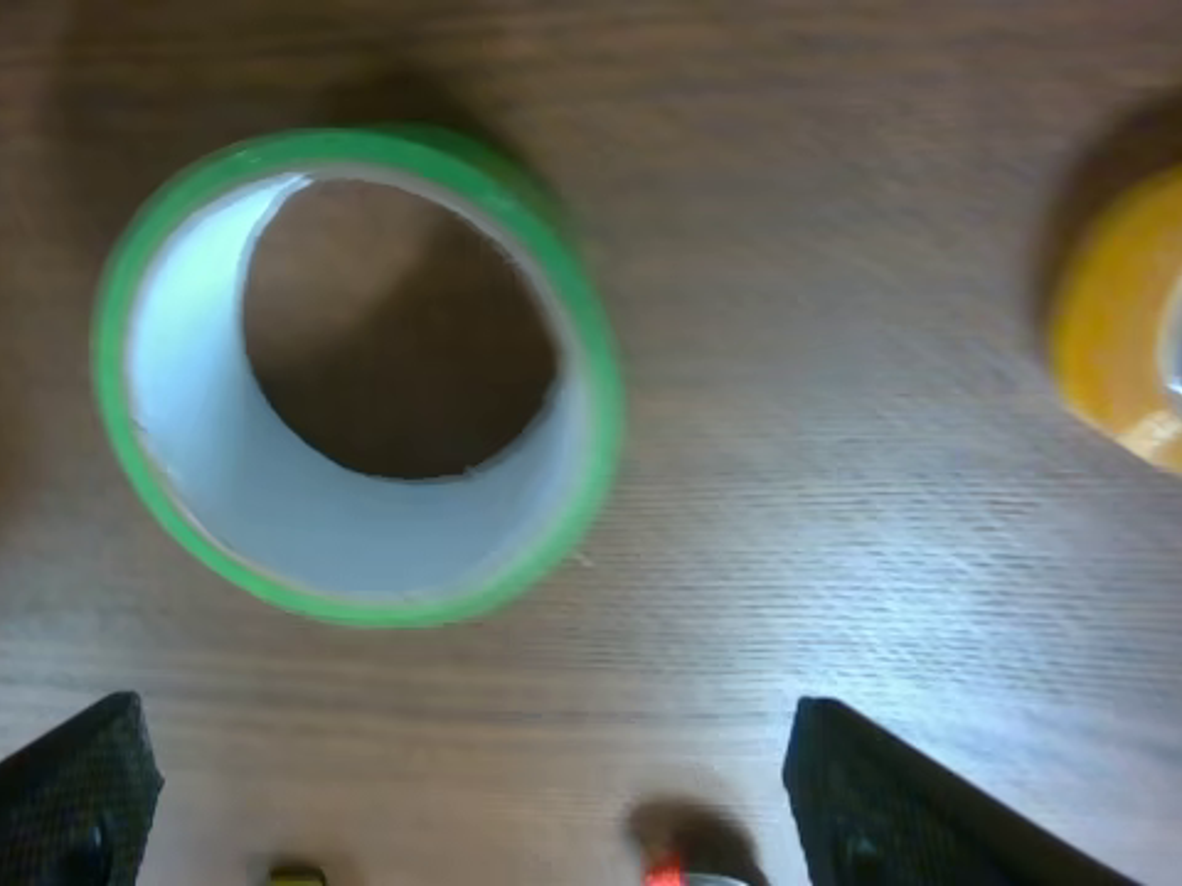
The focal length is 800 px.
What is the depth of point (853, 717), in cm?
8.4
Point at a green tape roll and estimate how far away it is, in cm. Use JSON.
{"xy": [370, 552], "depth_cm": 16.6}
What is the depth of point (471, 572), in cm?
15.0
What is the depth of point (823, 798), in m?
0.086
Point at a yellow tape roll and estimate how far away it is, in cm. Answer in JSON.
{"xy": [1175, 244], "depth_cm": 14.4}
